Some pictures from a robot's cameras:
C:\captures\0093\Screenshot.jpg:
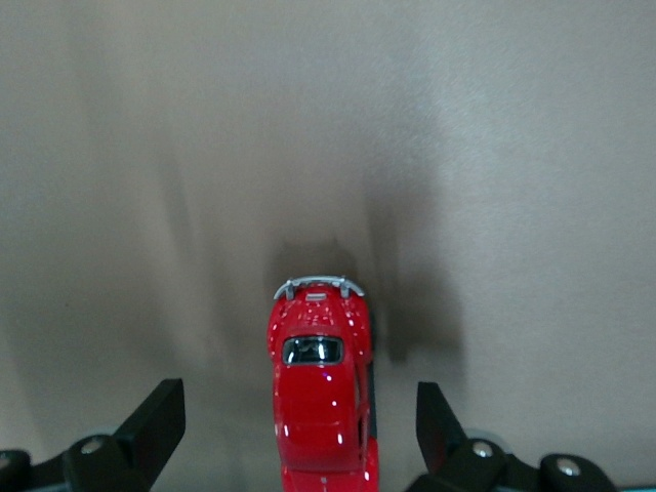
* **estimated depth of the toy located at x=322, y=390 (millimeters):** 148
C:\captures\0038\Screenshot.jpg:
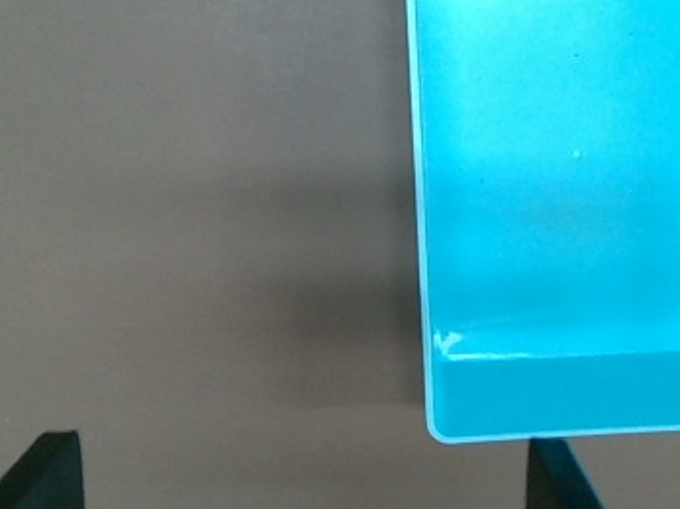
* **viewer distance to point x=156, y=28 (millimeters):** 518
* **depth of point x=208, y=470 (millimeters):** 604
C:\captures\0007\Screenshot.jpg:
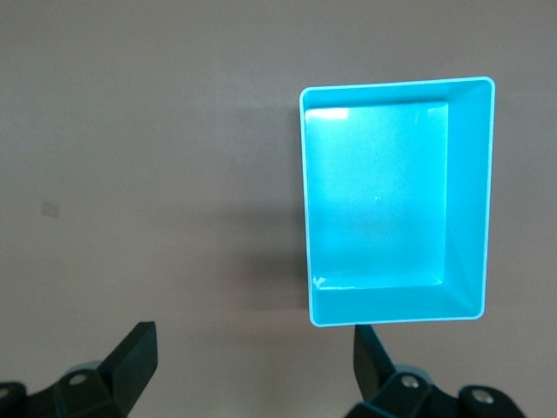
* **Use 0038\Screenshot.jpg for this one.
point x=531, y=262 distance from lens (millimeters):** 548
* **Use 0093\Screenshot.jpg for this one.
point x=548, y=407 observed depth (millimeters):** 177
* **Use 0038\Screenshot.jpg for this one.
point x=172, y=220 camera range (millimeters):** 554
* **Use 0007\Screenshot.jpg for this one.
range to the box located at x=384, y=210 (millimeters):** 537
